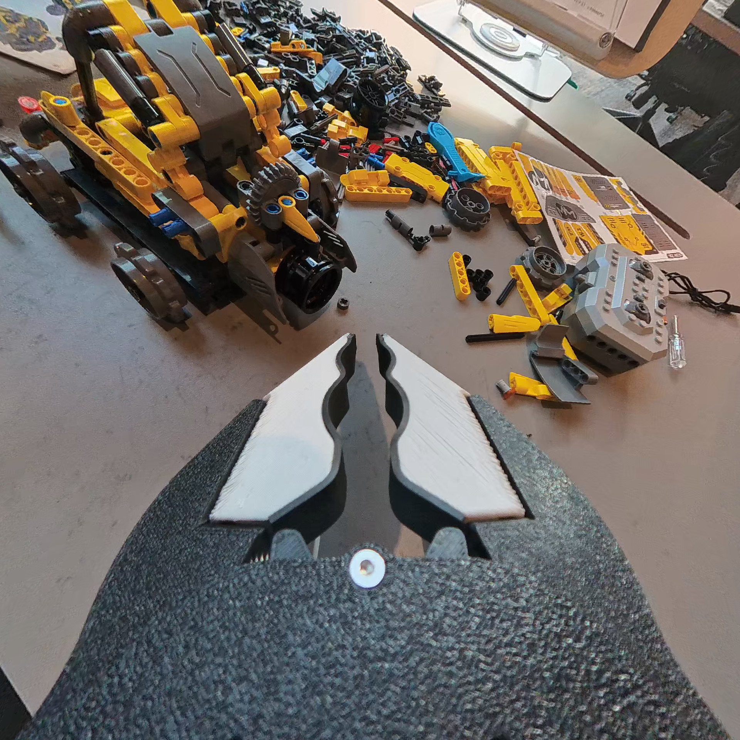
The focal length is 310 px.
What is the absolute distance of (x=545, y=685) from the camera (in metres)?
0.040

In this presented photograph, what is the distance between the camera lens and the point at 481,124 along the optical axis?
1.132 feet

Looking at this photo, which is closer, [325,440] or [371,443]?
[325,440]

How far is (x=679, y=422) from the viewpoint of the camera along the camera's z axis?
22.7 cm

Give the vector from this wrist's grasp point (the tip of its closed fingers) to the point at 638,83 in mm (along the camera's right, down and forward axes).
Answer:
(2280, -2422, 2483)

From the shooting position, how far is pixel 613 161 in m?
0.390

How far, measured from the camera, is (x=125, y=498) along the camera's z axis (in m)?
0.130

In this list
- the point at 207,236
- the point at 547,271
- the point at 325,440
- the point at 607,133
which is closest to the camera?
the point at 325,440

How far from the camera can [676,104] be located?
1.585 m

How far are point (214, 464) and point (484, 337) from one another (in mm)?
184

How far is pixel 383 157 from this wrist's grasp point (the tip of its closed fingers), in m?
0.209

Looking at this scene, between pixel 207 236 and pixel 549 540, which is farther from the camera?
pixel 207 236

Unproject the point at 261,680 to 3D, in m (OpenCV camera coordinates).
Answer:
(-0.014, 0.040, 0.040)

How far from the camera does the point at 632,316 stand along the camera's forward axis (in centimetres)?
20.4

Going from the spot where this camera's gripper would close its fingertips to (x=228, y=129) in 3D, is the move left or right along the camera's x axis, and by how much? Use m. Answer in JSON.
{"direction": "left", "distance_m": 0.058}

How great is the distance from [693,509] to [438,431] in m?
0.230

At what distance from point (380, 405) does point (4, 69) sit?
33.8 cm

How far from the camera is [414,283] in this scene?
0.221m

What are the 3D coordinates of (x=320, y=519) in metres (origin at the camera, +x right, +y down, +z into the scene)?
(-0.011, 0.034, 0.071)

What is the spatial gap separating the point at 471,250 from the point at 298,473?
23.8 cm

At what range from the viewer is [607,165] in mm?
381

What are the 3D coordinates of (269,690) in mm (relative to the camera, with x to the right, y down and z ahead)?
(-13, 41, 39)

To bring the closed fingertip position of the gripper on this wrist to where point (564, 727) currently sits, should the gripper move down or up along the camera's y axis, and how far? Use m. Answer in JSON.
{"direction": "down", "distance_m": 0.057}

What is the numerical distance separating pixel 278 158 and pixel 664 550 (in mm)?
305

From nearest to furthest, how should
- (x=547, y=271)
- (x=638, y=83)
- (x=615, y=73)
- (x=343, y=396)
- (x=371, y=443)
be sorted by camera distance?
1. (x=343, y=396)
2. (x=371, y=443)
3. (x=547, y=271)
4. (x=615, y=73)
5. (x=638, y=83)

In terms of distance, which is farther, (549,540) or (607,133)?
(607,133)

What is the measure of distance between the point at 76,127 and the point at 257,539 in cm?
20.3
